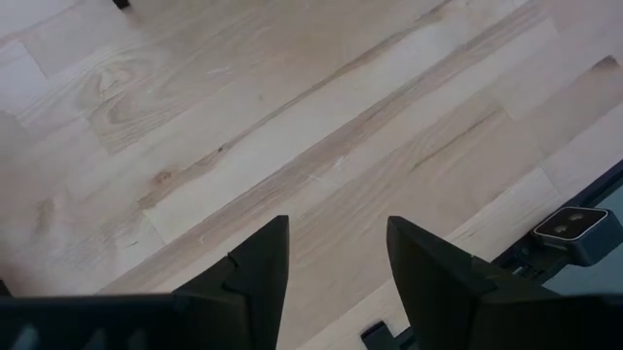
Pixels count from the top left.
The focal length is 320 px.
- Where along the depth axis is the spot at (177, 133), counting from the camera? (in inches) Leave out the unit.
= 11.3
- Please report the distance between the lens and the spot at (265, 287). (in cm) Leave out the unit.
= 7.0
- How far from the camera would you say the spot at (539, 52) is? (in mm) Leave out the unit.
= 321
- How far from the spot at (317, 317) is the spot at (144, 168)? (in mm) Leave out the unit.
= 205
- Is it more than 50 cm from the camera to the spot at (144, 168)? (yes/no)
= no
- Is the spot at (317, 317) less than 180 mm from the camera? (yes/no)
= no
